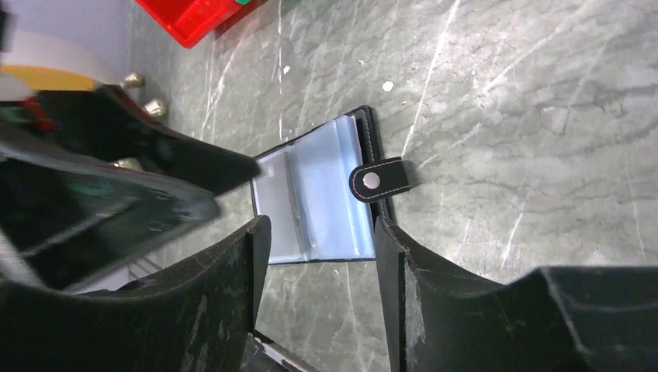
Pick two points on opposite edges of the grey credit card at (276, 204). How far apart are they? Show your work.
True size ≈ 9.4 cm
Endpoints: (267, 156), (287, 261)
Size in the image = √((287 - 267)² + (261 - 156)²) = 107 px
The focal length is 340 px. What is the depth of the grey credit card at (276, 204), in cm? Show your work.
Depth = focal length · true size / size in the image = 340 · 9.4 / 107 = 29.9 cm
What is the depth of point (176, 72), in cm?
46.9
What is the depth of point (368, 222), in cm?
22.0
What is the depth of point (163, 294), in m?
0.066
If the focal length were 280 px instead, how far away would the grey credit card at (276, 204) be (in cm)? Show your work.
Depth = focal length · true size / size in the image = 280 · 9.4 / 107 = 24.6 cm
